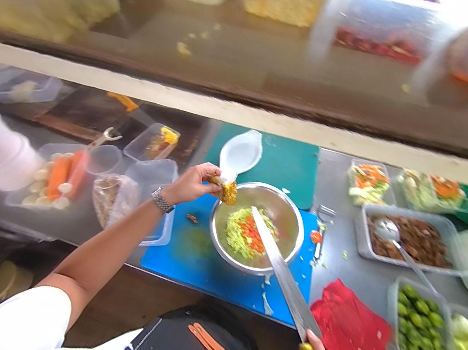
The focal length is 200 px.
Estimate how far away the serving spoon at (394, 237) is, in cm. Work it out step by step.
Edge pixels: (373, 224), (441, 296)
True size across the line of sight ≈ 26.8 cm
Apparent size = √((441 - 373)² + (296 - 224)²) = 99 px
Distance from the camera = focal length · true size / apparent size = 200 · 26.8 / 99 = 54.1 cm
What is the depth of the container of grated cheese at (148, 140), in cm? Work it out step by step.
Edge pixels: (136, 161), (171, 128)
True size across the line of sight ≈ 17.5 cm
Apparent size = √((171 - 136)² + (161 - 128)²) = 48 px
Distance from the camera = focal length · true size / apparent size = 200 · 17.5 / 48 = 72.9 cm
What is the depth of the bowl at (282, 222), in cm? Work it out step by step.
Edge pixels: (209, 229), (303, 229)
True size across the line of sight ≈ 26.0 cm
Apparent size = 303 - 209 = 94 px
Distance from the camera = focal length · true size / apparent size = 200 · 26.0 / 94 = 55.3 cm
